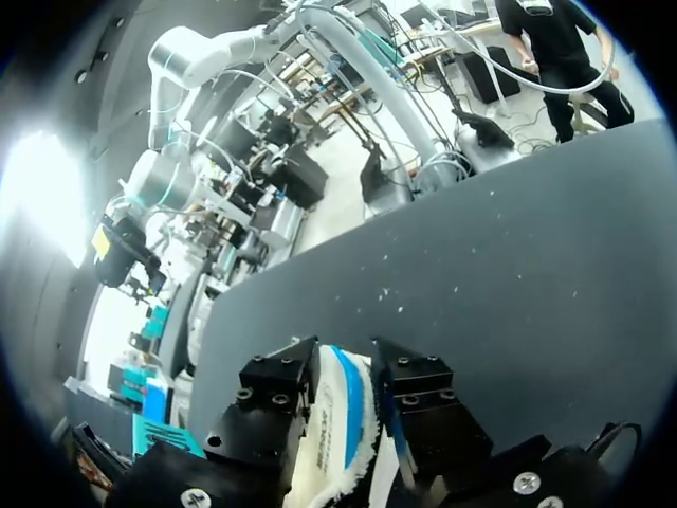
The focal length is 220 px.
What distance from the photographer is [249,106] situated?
365.0 cm

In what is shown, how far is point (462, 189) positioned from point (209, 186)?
216.4 centimetres

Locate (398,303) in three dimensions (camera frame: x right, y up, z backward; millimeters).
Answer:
(47, -37, -187)

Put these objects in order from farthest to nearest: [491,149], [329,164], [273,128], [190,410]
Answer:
[273,128] > [329,164] > [491,149] > [190,410]

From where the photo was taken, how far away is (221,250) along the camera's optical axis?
3059 mm

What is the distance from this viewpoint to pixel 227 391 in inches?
11.60

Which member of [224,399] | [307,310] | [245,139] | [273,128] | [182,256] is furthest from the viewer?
[182,256]

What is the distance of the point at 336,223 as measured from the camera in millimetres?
1740

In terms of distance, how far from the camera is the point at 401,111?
696mm

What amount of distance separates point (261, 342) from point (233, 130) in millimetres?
2093

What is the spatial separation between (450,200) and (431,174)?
0.82 meters

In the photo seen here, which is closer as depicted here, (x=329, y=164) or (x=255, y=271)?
(x=255, y=271)

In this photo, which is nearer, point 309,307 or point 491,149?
point 309,307

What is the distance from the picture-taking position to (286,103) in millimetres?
3265

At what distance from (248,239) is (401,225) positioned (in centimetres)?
225.3

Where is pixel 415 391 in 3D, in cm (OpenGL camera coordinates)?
(2.7, -5.0, -7.1)

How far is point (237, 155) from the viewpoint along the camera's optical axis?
1851 mm

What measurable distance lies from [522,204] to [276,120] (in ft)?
13.29

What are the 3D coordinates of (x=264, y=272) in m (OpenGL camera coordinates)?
(-0.149, -0.024, -0.403)

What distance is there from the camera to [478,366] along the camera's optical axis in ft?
0.38

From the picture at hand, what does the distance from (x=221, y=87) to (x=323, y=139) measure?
2942mm

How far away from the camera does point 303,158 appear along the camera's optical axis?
2060mm

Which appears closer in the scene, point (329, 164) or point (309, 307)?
point (309, 307)
